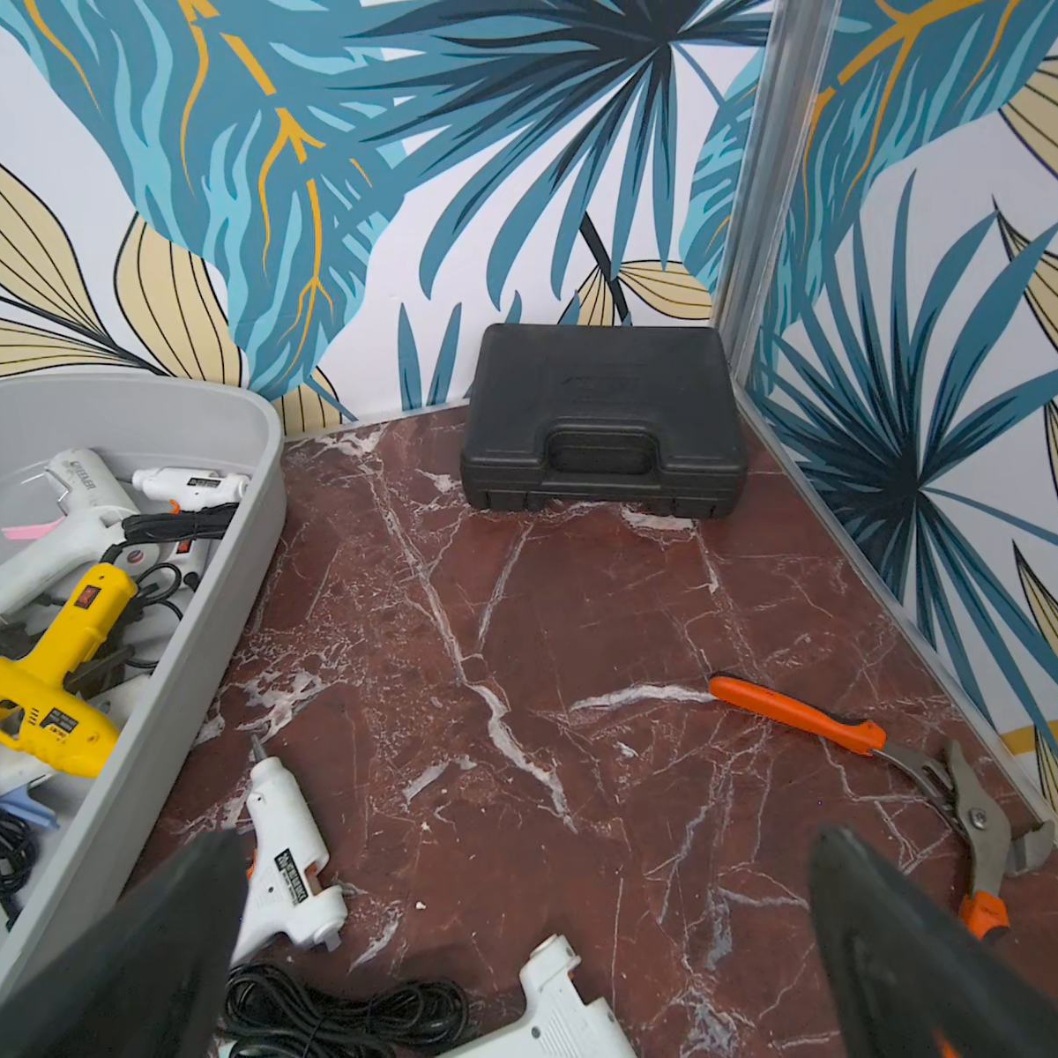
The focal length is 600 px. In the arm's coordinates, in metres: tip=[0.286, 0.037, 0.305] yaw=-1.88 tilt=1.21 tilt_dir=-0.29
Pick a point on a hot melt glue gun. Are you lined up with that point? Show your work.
Hot melt glue gun: pixel (33, 714)
Spot straight below the gripper: (550, 1032)
Offset right in the picture ~ -0.312 m
Offset up in the picture ~ 0.135 m
Picture right, in the arm's axes = (cos(yaw), sin(yaw)) = (cos(-1.88), sin(-1.88)) = (-0.304, -0.953)
Picture up, in the arm's axes = (-sin(yaw), cos(yaw)) = (0.953, -0.304)
Move = offset right * picture right + offset up * picture up = -0.312 * (-0.304, -0.953) + 0.135 * (0.953, -0.304) = (0.224, 0.256) m
New position = tip + move = (0.286, 0.037) + (0.224, 0.256) = (0.510, 0.293) m
Length of the move = sqrt(0.224**2 + 0.256**2) = 0.340 m
Lined up (within 0.02 m)? 0.340 >= 0.02, so no
